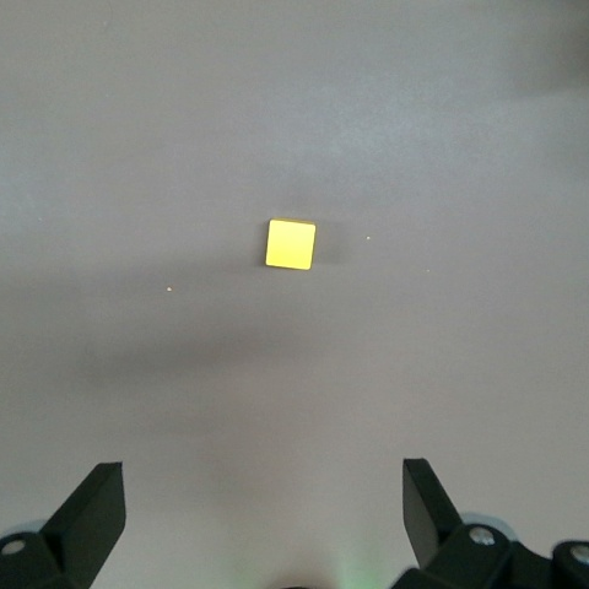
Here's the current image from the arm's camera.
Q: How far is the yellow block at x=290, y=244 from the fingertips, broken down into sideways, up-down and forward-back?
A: Right by 9 mm, up by 74 mm, forward by 362 mm
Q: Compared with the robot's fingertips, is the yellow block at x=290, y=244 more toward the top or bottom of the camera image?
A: Top
